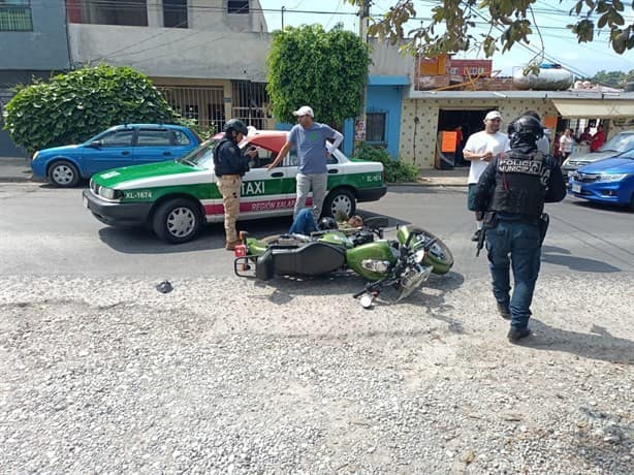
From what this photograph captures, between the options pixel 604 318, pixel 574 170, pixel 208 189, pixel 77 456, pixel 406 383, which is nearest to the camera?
pixel 77 456

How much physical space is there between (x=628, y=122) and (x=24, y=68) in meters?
22.3

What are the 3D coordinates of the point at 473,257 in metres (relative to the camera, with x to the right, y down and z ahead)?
(2.06, 0.27, 6.37)

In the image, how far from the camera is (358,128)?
15625 millimetres

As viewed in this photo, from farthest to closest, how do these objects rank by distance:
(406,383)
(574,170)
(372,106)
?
(372,106) → (574,170) → (406,383)

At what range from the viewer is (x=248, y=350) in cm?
370

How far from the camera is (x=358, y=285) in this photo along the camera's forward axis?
5121mm

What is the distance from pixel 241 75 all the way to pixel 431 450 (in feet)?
53.2

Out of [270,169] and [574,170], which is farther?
[574,170]

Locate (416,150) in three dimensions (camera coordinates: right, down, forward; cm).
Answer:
(372, -326, 1802)

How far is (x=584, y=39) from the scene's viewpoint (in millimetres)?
2672

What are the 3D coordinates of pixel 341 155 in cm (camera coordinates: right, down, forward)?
(39, -132, 779)

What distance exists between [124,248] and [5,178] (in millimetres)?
8900

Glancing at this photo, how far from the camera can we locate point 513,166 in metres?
3.79

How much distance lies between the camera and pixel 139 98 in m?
13.6

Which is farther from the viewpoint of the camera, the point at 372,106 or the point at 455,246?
the point at 372,106

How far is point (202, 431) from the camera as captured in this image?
2758 millimetres

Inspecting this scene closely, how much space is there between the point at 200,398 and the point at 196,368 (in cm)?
38

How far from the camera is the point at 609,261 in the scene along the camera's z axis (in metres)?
6.37

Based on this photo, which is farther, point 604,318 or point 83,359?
point 604,318

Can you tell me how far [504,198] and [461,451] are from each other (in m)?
2.01

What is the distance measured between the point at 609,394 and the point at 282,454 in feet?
7.34

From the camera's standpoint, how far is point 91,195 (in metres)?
6.45
